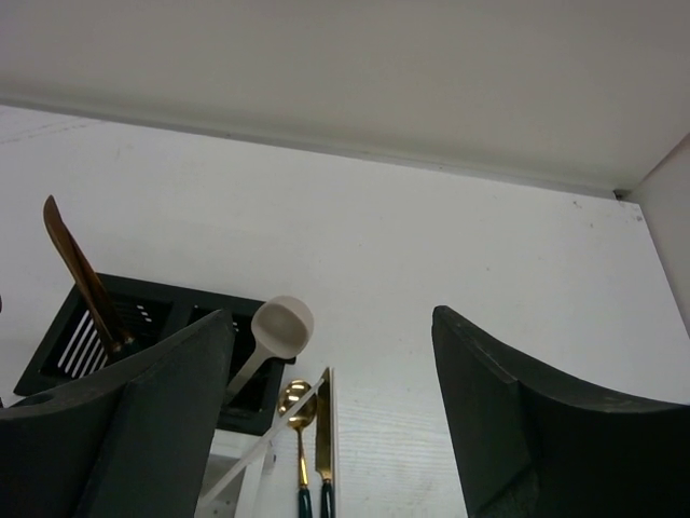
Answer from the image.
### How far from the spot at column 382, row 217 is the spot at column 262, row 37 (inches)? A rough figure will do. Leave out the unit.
11

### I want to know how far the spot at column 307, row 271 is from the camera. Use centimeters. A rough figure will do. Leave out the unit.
53

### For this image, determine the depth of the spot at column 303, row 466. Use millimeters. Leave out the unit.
408

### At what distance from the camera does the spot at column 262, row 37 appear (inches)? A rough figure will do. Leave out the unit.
21

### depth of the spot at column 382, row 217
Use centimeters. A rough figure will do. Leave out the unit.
60

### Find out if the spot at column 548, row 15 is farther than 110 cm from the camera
No.

